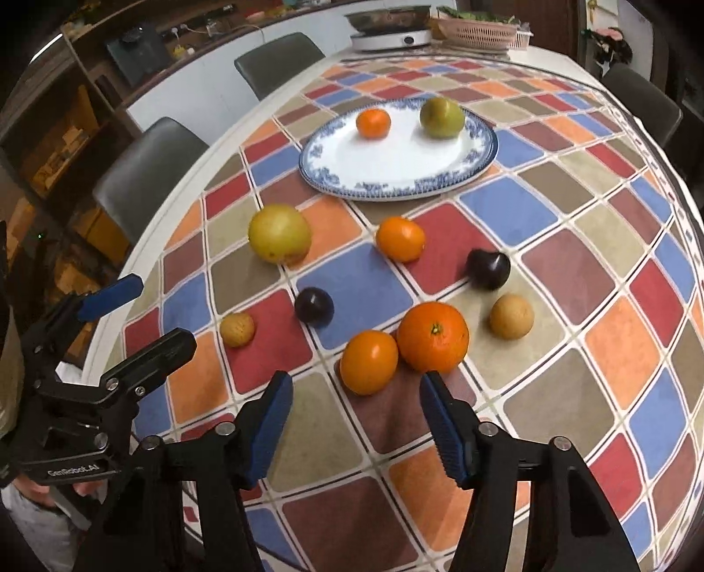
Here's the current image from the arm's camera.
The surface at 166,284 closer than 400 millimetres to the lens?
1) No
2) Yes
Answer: 2) Yes
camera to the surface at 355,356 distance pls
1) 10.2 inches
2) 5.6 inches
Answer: 2) 5.6 inches
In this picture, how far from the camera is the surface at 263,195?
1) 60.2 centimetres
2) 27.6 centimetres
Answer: 2) 27.6 centimetres
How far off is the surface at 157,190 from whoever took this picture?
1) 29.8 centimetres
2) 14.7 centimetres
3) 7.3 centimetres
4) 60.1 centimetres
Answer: 4) 60.1 centimetres
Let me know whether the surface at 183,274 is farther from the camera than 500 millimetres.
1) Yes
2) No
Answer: 2) No
